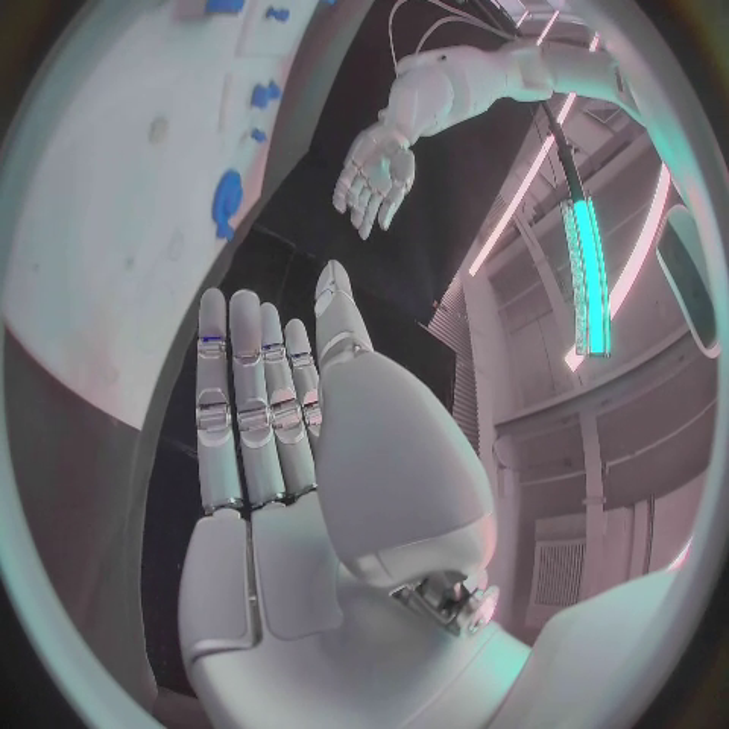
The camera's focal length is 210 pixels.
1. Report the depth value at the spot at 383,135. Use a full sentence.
The distance between the lens and the spot at 383,135 is 22.8 cm.
